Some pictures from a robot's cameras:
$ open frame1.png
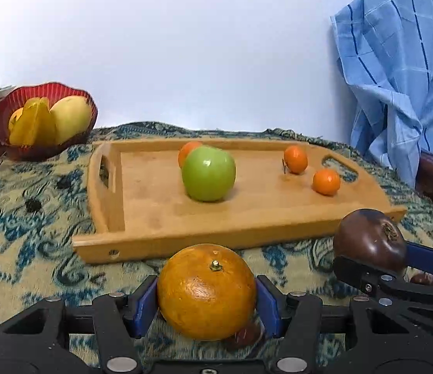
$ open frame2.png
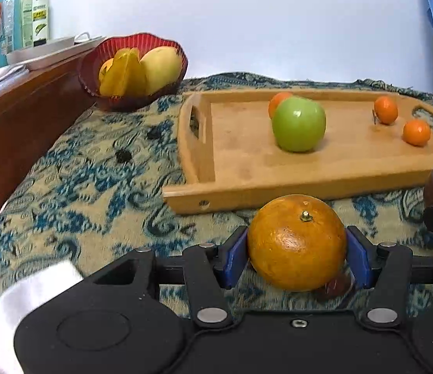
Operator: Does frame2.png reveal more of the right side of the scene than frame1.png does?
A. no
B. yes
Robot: A
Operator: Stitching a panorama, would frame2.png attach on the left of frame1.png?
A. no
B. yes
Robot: B
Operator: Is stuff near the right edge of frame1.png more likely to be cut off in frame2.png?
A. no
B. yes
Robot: B
